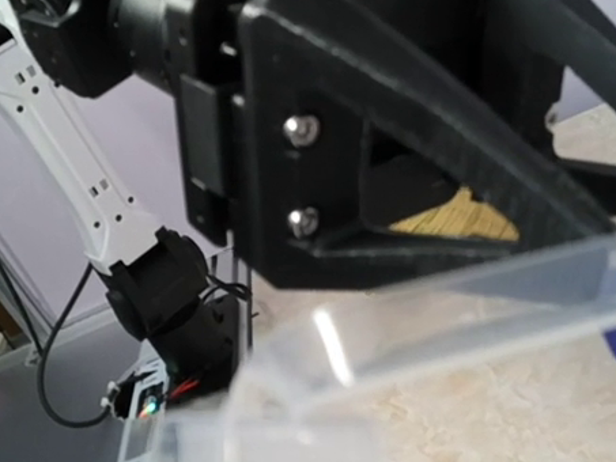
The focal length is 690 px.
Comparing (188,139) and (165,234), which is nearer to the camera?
(188,139)

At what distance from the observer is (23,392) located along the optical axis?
76.2 cm

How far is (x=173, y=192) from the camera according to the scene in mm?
811

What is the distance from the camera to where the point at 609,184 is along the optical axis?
0.162 metres

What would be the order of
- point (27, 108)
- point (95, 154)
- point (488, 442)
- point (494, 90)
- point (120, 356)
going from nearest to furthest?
1. point (494, 90)
2. point (488, 442)
3. point (27, 108)
4. point (95, 154)
5. point (120, 356)

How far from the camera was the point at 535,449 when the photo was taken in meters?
0.419

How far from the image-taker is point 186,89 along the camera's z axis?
153 millimetres

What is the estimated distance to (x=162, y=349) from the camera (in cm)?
61.5

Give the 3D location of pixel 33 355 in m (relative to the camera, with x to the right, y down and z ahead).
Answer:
(-0.347, 0.157, 0.828)

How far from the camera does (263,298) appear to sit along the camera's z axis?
717 mm

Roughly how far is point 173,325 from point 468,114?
20.43 inches

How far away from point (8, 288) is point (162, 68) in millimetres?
665

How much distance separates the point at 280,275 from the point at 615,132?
0.632 meters

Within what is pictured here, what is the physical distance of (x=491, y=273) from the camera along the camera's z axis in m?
0.117

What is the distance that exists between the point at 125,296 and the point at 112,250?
44 mm

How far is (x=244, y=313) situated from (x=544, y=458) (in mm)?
369

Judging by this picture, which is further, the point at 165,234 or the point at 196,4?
the point at 165,234

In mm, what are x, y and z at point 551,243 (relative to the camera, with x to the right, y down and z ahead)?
(40, 2, 110)

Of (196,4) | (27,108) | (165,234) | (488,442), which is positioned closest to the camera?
(196,4)

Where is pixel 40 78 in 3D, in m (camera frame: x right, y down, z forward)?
(-0.198, -0.115, 0.488)

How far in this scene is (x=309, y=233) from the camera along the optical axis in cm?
14.9

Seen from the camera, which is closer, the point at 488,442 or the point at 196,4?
the point at 196,4

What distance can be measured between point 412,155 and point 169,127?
632 millimetres
